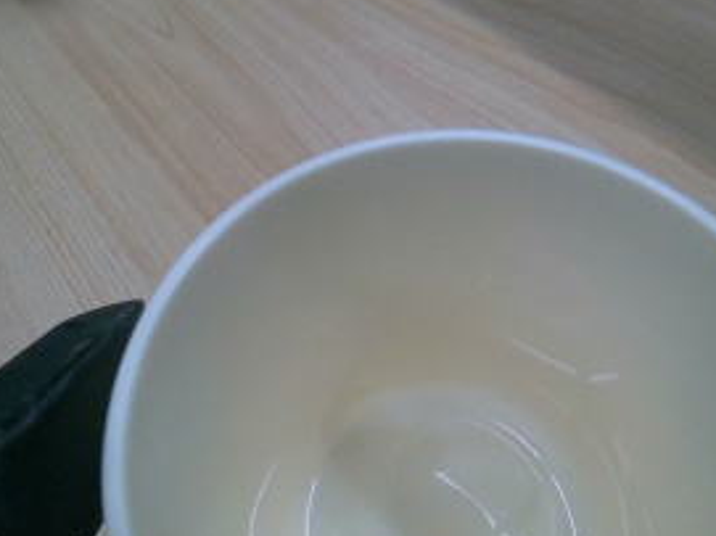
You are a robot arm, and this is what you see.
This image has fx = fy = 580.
Distance, the spot at pixel 85,328 to the spot at pixel 254,170, in cm? Just the number.
14.5

Distance, the cup at 503,394 to the spot at pixel 35,178, in cm? Just the number.
19.1

Distance, the spot at pixel 143,56 to the spot at pixel 574,521, in cm? Just the number.
24.5

Distance, the spot at pixel 151,17 to the spot at pixel 608,43, in cm? Just the number.
20.6

Under 17 cm from the camera, the cup at 503,394? Answer yes or no.
Yes.

